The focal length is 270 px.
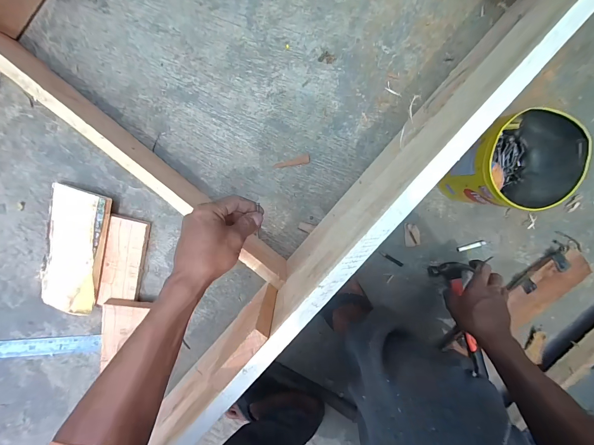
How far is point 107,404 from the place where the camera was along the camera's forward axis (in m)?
0.23

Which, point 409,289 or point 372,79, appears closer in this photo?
point 372,79

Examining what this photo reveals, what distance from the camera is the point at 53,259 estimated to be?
1.701ft

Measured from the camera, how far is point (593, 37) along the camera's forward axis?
20.46 inches

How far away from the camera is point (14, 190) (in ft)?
1.68

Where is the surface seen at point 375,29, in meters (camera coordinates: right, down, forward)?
(0.145, -0.356, 0.503)

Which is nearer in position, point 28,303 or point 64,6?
point 64,6

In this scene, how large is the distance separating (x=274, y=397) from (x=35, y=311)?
1.682 ft

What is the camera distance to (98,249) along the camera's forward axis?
50.2 cm

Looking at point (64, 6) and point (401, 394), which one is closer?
point (401, 394)

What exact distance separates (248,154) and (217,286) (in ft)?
0.90

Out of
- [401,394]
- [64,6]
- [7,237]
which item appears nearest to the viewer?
[401,394]

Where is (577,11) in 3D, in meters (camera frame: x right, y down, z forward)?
(0.267, -0.201, 0.260)

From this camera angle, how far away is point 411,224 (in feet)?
1.84

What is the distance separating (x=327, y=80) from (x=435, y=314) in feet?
1.76

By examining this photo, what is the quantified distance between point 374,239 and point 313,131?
314 millimetres

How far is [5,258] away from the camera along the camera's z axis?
0.53m

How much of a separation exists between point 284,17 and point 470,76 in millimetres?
331

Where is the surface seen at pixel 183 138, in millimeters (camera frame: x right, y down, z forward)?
(-215, -159, 518)

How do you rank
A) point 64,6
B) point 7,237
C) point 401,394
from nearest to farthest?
point 401,394 → point 64,6 → point 7,237

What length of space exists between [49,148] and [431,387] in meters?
0.69

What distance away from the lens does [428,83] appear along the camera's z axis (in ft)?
1.72

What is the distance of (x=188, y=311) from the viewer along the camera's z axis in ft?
0.92
